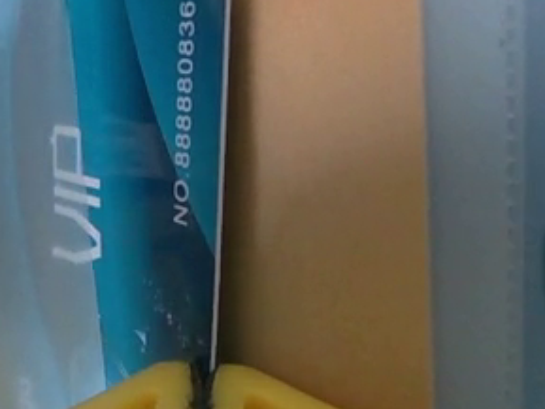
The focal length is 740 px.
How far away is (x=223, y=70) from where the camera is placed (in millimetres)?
95

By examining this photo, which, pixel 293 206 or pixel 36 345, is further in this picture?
pixel 36 345

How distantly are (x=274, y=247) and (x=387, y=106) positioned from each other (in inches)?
0.96

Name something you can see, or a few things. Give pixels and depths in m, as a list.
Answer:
- blue card [142, 176]: 0.099 m
- tan card [330, 176]: 0.097 m

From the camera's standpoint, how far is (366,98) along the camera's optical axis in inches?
3.69

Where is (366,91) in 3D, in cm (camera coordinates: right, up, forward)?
(1.2, 1.4, 9.4)

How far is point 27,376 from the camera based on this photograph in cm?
12.5

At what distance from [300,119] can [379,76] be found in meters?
0.01

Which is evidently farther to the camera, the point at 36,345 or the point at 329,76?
the point at 36,345

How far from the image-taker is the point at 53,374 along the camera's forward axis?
0.12m

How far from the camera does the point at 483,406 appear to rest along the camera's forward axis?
0.308 ft

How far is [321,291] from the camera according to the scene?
100mm

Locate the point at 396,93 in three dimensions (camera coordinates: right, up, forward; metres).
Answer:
(0.015, 0.014, 0.092)

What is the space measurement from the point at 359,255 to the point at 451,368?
0.02 m

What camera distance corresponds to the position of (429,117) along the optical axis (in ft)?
0.30

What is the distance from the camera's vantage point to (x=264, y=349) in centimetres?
10.5

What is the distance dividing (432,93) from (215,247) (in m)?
0.03
